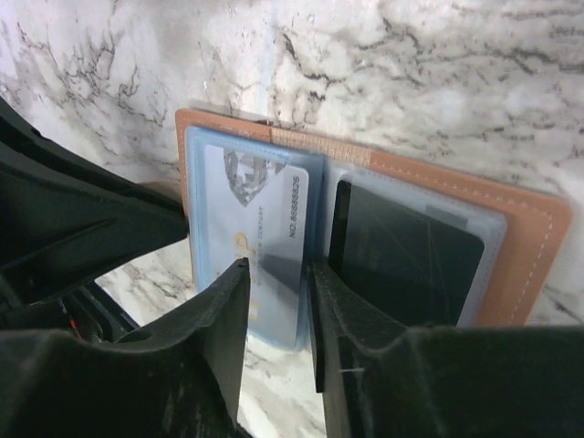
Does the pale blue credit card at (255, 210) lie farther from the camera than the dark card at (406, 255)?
Yes.
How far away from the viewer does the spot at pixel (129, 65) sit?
7.9 inches.
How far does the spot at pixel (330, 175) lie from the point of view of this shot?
5.2 inches.
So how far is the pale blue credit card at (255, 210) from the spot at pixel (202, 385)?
3.4 inches.
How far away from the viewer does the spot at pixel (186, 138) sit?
6.4 inches.
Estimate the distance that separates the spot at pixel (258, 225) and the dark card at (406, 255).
2.5 inches.
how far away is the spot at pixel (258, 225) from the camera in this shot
5.9 inches.
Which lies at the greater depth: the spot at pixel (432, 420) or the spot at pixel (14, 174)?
The spot at pixel (14, 174).
